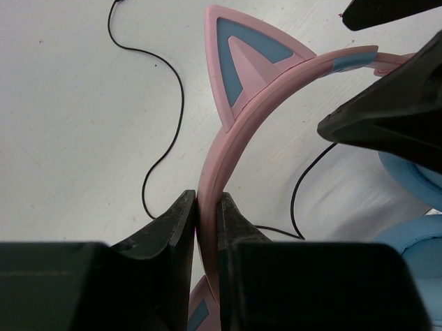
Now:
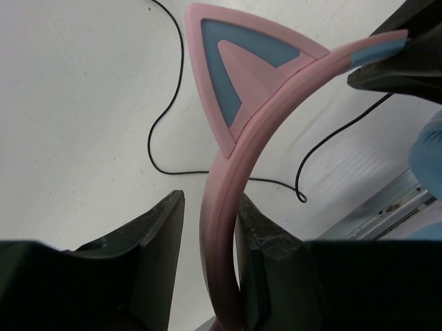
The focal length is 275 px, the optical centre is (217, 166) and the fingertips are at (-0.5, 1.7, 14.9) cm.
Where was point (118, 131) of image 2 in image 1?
[115, 177]
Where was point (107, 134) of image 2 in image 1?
[104, 179]
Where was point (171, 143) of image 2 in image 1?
[165, 190]
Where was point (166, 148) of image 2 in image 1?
[160, 195]
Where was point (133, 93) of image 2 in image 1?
[133, 140]
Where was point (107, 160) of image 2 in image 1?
[102, 206]
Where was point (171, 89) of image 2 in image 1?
[169, 136]
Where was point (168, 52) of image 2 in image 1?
[169, 102]
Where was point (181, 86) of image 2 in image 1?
[179, 133]
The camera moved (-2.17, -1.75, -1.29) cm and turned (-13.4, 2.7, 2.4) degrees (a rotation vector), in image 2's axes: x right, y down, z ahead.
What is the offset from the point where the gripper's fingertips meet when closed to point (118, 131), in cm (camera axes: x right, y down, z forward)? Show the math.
Match in image 1: (115, 177)
Lens distortion: small
With the camera's turn undone = (115, 177) rotated by (13.4, -2.7, -2.4) degrees = (97, 116)
Shift in x = 97 − 118 = -21 px
Pixels from centre = 97 − 217 = -120 px
Depth = (focal length × move right − pixels from centre × move ahead) / shift = (275 × (-2.17) − (-120) × (-1.29)) / (-21) = (-596.75 − 154.8) / (-21) = -751.55 / (-21) = 35.8 cm
Right of the camera = (x − centre x) × depth / focal length = (118 − 217) × 35.8 / 275 = -12.9 cm
Down from the camera = (y − centre y) × depth / focal length = (131 − 166) × 35.8 / 275 = -4.6 cm
Offset = (right, down, depth) − fingertips = (-12.9, -4.6, 35.8) − (-0.5, 1.7, 14.9) = (-12.4, -6.3, 20.9) cm
Would closing now pinch that exact spot? no
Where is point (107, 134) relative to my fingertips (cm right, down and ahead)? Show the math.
Match in image 1: (104, 179)
Lens distortion: small
With the camera's turn undone = (104, 179) rotated by (13.4, -2.7, -2.4) degrees = (86, 119)
Shift in x = 86 − 107 = -21 px
Pixels from centre = 86 − 217 = -131 px
Depth = (focal length × move right − pixels from centre × move ahead) / shift = (275 × (-2.17) − (-131) × (-1.29)) / (-21) = (-596.75 − 168.99) / (-21) = -765.74 / (-21) = 36.5 cm
Right of the camera = (x − centre x) × depth / focal length = (107 − 217) × 36.5 / 275 = -14.6 cm
Down from the camera = (y − centre y) × depth / focal length = (134 − 166) × 36.5 / 275 = -4.2 cm
Offset = (right, down, depth) − fingertips = (-14.6, -4.2, 36.5) − (-0.5, 1.7, 14.9) = (-14.1, -5.9, 21.6) cm
Would closing now pinch that exact spot? no
